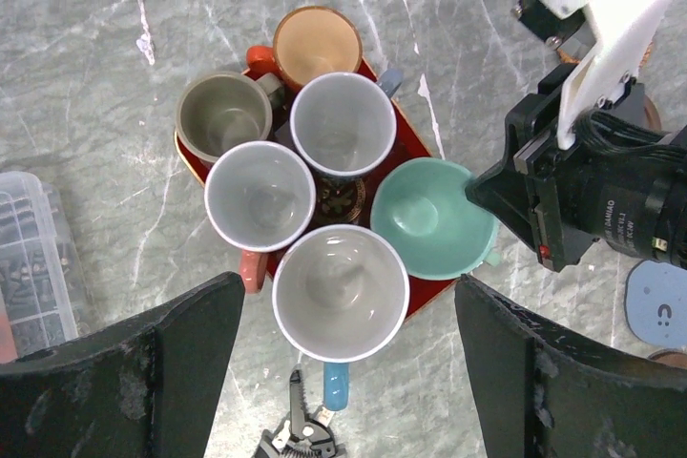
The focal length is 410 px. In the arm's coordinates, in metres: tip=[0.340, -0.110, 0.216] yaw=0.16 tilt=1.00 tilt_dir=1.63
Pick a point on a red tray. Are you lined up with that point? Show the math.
Red tray: at (410, 148)
Going straight down, the gripper lands at: (321, 275)
Error right in the picture ≈ 0.076 m
Error up in the picture ≈ 0.110 m
Picture right, in the arm's axes = (cos(yaw), sin(yaw)) = (cos(0.16), sin(0.16)) = (0.987, 0.159)
Picture up, in the arm's axes = (-sin(yaw), cos(yaw)) = (-0.159, 0.987)
Move = error right · picture right + error up · picture up = 0.076 · (0.987, 0.159) + 0.110 · (-0.159, 0.987) = (0.058, 0.121) m
Target = tip + move = (0.340, -0.110) + (0.058, 0.121) = (0.398, 0.011) m
Distance to move = √(0.058² + 0.121²) = 0.134 m
Lined up (within 0.02 m)? 0.134 ≥ 0.02, so no
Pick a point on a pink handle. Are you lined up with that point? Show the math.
Pink handle: at (253, 260)
Going straight down, the gripper lands at: (321, 275)
Error right in the picture ≈ -0.048 m
Error up in the picture ≈ 0.010 m
Picture right, in the arm's axes = (cos(yaw), sin(yaw)) = (cos(0.16), sin(0.16)) = (0.987, 0.159)
Picture up, in the arm's axes = (-sin(yaw), cos(yaw)) = (-0.159, 0.987)
Move = error right · picture right + error up · picture up = -0.048 · (0.987, 0.159) + 0.010 · (-0.159, 0.987) = (-0.049, 0.002) m
Target = tip + move = (0.340, -0.110) + (-0.049, 0.002) = (0.291, -0.108) m
Distance to move = √((-0.049)² + 0.002²) = 0.049 m
Lined up (within 0.02 m)? 0.049 ≥ 0.02, so no
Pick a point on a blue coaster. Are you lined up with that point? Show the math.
Blue coaster: at (663, 295)
Going straight down, the gripper lands at: (321, 275)
Error right in the picture ≈ 0.327 m
Error up in the picture ≈ -0.017 m
Picture right, in the arm's axes = (cos(yaw), sin(yaw)) = (cos(0.16), sin(0.16)) = (0.987, 0.159)
Picture up, in the arm's axes = (-sin(yaw), cos(yaw)) = (-0.159, 0.987)
Move = error right · picture right + error up · picture up = 0.327 · (0.987, 0.159) + (-0.017) · (-0.159, 0.987) = (0.325, 0.035) m
Target = tip + move = (0.340, -0.110) + (0.325, 0.035) = (0.665, -0.075) m
Distance to move = √(0.325² + 0.035²) = 0.327 m
Lined up (within 0.02 m)? 0.327 ≥ 0.02, so no
